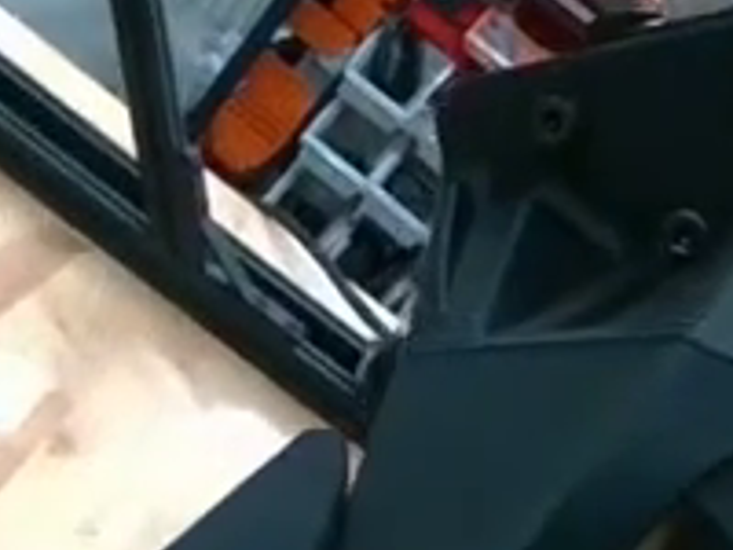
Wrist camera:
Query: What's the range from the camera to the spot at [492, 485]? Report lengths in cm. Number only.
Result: 8.7
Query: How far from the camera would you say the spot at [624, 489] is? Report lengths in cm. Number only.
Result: 8.7
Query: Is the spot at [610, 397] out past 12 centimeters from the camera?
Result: No.
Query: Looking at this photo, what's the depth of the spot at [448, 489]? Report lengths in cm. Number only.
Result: 8.9
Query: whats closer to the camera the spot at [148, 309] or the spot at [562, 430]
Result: spot at [562, 430]
